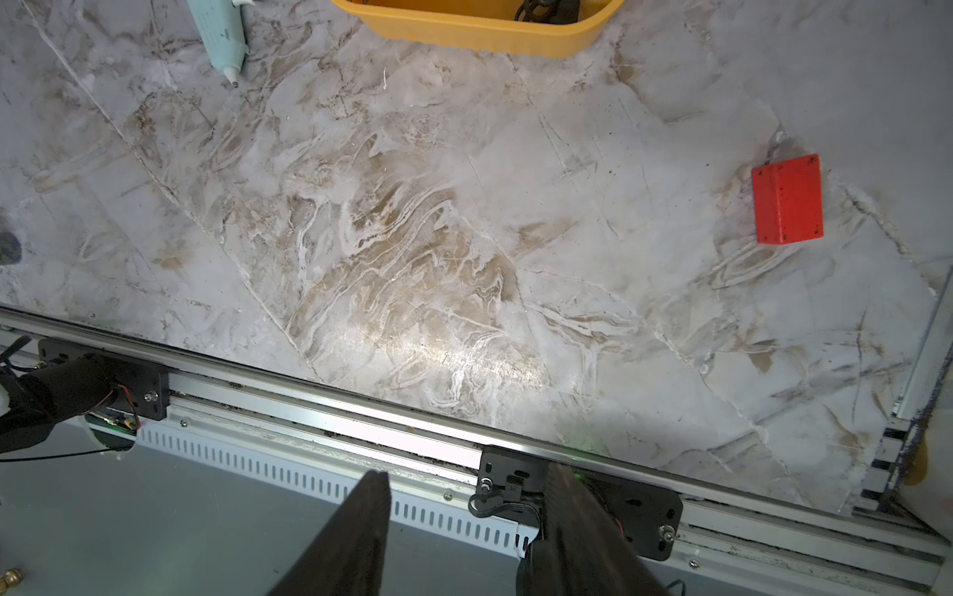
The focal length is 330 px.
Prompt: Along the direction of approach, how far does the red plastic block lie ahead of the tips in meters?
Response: 0.190 meters

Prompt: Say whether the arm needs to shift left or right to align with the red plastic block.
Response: right

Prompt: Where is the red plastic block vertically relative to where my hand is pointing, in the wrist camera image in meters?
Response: up by 0.027 meters

